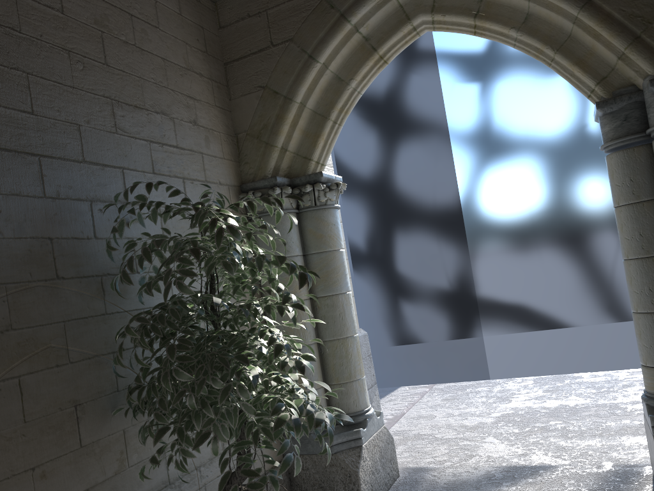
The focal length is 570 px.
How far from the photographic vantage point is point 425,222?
4.47 meters

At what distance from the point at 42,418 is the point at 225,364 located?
2.01ft

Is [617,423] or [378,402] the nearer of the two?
[617,423]

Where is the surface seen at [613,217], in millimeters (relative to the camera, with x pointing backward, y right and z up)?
(-3938, 1994, 381)

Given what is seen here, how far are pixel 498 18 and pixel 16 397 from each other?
2437 mm

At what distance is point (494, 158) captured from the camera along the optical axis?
424cm

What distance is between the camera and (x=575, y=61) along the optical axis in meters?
2.44

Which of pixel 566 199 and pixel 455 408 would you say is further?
pixel 455 408

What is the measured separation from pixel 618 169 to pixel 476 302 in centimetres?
205

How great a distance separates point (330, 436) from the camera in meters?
1.89

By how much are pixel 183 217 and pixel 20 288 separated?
2.07 ft

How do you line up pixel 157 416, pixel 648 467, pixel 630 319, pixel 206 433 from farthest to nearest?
pixel 630 319
pixel 648 467
pixel 157 416
pixel 206 433

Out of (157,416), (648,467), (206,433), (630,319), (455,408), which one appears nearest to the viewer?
(206,433)

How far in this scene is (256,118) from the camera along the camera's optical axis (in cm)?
291

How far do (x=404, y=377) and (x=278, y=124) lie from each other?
6789 mm

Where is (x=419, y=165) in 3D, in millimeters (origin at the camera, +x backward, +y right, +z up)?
(-4468, 734, 841)

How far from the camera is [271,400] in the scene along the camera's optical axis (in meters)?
1.81

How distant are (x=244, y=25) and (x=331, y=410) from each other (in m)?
2.00

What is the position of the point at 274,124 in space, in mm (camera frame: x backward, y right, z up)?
(-2868, -264, 744)

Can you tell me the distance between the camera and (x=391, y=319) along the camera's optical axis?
15.2 feet

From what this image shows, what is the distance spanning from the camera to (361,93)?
2922mm

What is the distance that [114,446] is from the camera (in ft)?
6.32
